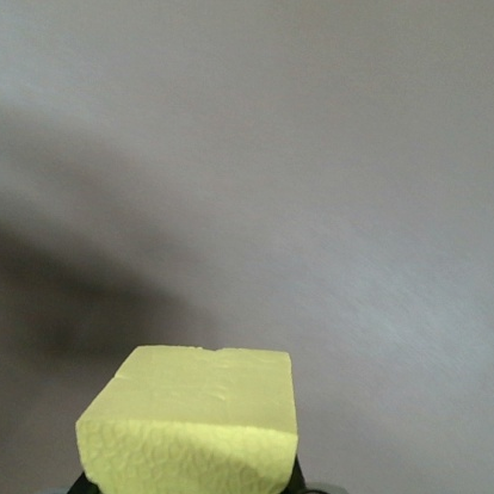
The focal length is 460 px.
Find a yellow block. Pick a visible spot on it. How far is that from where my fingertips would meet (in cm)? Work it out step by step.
Where the fingertips would meet: at (198, 456), depth ≈ 16.4 cm
Yellow block: at (186, 440), depth ≈ 11.7 cm
Ahead = object depth - fingertip depth = 11.7 - 16.4 = -4.7 cm
Right of the fingertips ≈ 0.0 cm
Down from the fingertips ≈ -2.1 cm
Total distance = √(ahead² + right² + down²) = √((-4.7)² + 0.0² + (-2.1)²) = 5.1 cm
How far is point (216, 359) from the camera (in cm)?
16.3
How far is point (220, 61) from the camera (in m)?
0.30
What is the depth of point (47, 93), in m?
0.30
